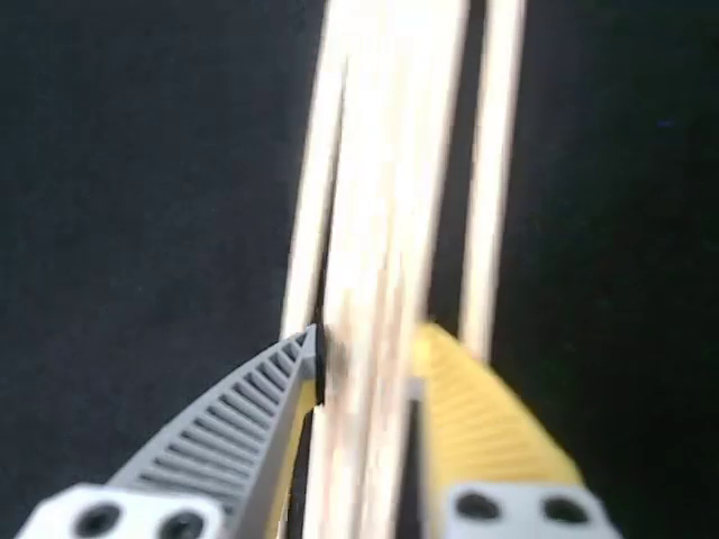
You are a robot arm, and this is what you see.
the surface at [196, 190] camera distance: 0.15 meters
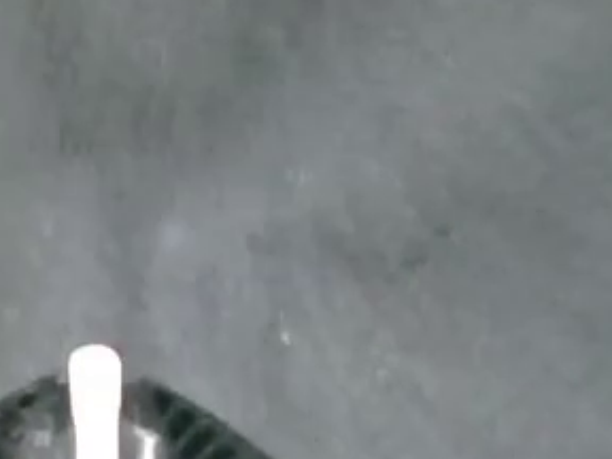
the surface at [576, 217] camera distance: 0.15 meters
